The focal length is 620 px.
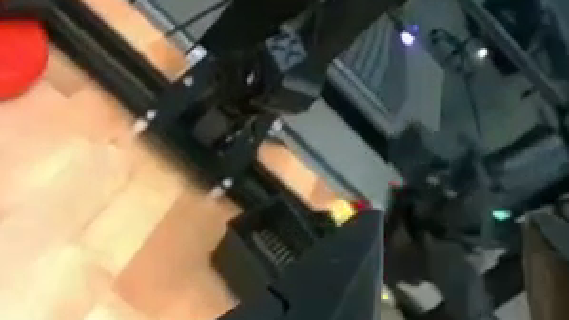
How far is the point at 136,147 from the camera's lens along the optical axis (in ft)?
2.181

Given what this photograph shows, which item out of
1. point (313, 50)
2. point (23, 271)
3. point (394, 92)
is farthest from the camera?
point (394, 92)

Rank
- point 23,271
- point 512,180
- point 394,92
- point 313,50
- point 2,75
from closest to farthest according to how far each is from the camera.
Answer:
1. point 512,180
2. point 23,271
3. point 2,75
4. point 313,50
5. point 394,92

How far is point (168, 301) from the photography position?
56.4cm

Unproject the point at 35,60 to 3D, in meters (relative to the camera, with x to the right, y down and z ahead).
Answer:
(-0.222, -0.092, 0.604)

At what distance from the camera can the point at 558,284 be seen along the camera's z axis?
8.3 cm

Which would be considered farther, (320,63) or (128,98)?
(128,98)

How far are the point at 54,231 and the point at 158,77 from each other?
0.257m

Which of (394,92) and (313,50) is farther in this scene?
(394,92)

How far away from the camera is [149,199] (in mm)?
629

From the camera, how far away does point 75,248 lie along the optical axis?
53.4 centimetres

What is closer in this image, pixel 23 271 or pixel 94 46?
pixel 23 271

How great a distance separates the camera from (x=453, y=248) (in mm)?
441

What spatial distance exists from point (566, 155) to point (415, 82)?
32.77 inches

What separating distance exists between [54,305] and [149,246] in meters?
0.114

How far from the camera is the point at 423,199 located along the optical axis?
0.470 metres

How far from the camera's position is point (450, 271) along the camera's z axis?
437 millimetres

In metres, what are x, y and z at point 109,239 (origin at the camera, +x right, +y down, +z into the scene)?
(-0.145, 0.067, 0.563)

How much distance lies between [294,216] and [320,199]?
0.163 meters

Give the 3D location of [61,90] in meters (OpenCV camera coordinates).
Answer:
(-0.211, -0.069, 0.641)

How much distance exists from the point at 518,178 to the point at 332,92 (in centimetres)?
59.1

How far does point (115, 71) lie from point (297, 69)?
0.677ft

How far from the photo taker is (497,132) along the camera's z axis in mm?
3503
